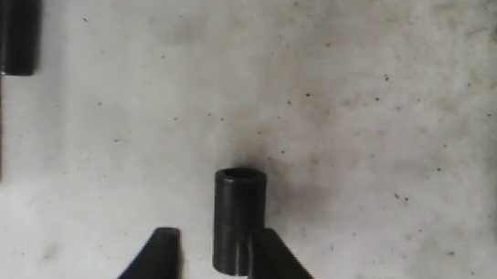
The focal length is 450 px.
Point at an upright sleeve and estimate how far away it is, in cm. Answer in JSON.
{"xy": [239, 221], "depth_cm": 15.3}
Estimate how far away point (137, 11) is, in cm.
17.0
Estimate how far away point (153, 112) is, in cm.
17.3
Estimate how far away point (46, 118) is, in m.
0.186
